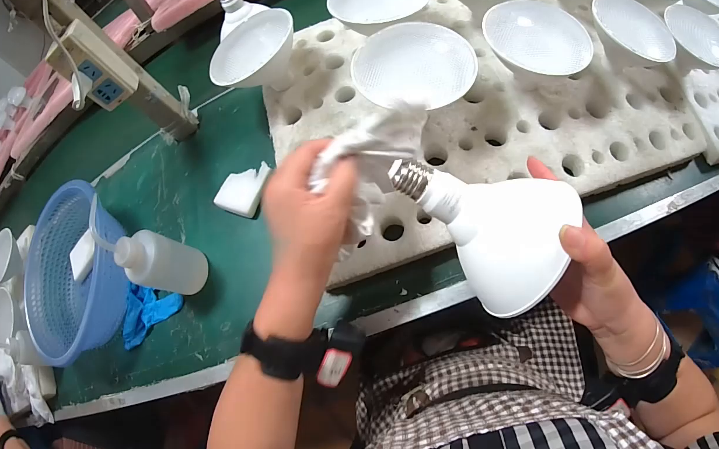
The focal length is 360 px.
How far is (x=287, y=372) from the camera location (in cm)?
27.0

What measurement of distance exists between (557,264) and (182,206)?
474mm

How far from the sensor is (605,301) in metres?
0.21

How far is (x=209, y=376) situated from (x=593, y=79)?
24.14 inches

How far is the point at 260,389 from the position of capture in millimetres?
260

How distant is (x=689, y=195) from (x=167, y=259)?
646 mm

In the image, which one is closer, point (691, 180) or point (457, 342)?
point (691, 180)

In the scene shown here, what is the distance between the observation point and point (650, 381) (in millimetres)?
207

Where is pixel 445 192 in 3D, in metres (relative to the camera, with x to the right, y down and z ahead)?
(0.057, -0.022, 0.236)

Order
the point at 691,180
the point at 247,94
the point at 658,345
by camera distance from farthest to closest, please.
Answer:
the point at 247,94, the point at 691,180, the point at 658,345

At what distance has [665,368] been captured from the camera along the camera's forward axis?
0.20 metres

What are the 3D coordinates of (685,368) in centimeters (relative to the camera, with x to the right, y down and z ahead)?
(28.3, 12.3, 19.6)

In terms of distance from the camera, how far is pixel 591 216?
0.35m

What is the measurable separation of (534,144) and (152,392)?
0.58 meters

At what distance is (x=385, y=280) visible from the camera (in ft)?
1.25

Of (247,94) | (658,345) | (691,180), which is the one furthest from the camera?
(247,94)

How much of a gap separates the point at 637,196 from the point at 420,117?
0.30 metres

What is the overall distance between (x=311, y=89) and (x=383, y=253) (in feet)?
0.76

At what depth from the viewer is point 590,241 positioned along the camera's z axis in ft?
0.62

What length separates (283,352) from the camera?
26.6cm

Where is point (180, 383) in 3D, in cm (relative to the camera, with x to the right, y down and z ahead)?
(-24.7, 20.2, 40.2)

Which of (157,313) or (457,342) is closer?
(157,313)
